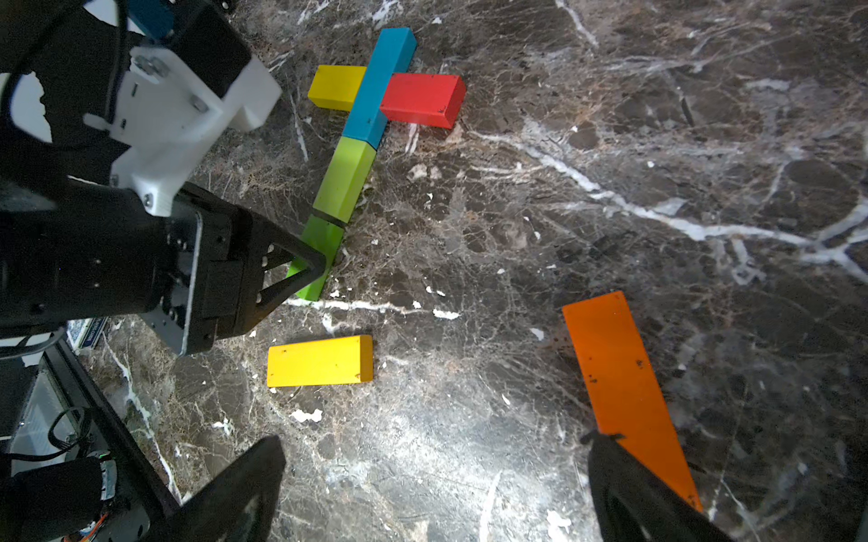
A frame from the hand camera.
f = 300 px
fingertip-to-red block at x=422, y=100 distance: 212 millimeters
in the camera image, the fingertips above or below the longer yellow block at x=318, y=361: below
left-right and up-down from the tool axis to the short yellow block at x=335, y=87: left by 84 millimeters and up by 109 millimeters
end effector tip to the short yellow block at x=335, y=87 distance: 278 millimeters
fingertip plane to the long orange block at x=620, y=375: 47 millimeters
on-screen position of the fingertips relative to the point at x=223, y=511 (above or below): above
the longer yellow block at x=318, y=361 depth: 219 millimeters
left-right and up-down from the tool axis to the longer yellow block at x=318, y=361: left by 81 millimeters and down by 60 millimeters
